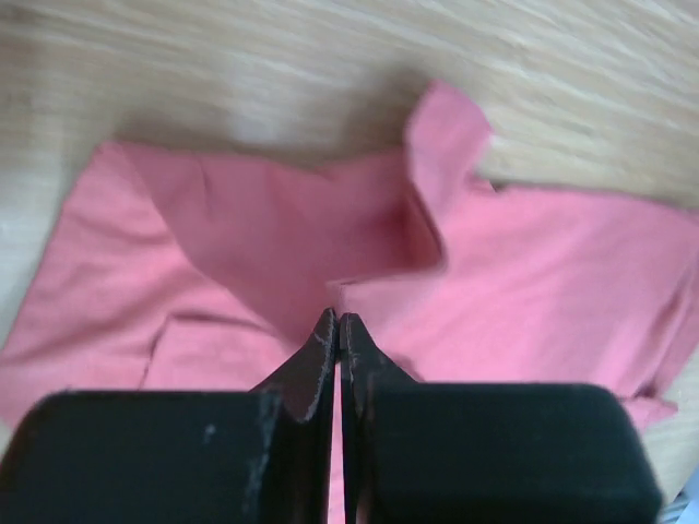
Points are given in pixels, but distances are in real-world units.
Operator: Could you work out the distance between point x=377, y=377 and point x=500, y=310? Roughly is fine.
Robot: Approx. 29 centimeters
Operator: Could you work out the distance between point x=347, y=57 and point x=225, y=321? Roughly is fine.
Robot: Approx. 16 centimeters
Operator: Could you work out the distance between point x=568, y=207 and point x=62, y=31? Roughly is fine.
Robot: Approx. 33 centimeters
Operator: Estimate depth: point x=458, y=134. Roughly is fine.
Robot: Approx. 25 centimeters
